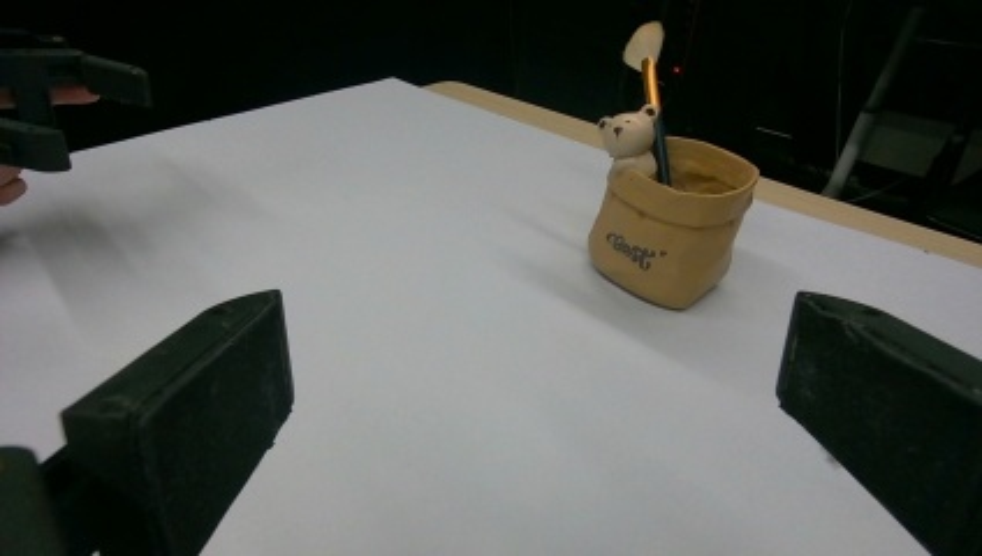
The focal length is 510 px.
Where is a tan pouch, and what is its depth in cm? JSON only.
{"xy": [663, 235], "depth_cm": 26.9}
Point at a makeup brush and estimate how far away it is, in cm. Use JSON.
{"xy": [642, 49], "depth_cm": 30.1}
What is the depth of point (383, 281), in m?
0.319
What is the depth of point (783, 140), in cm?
179.5
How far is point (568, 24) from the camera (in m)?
1.532
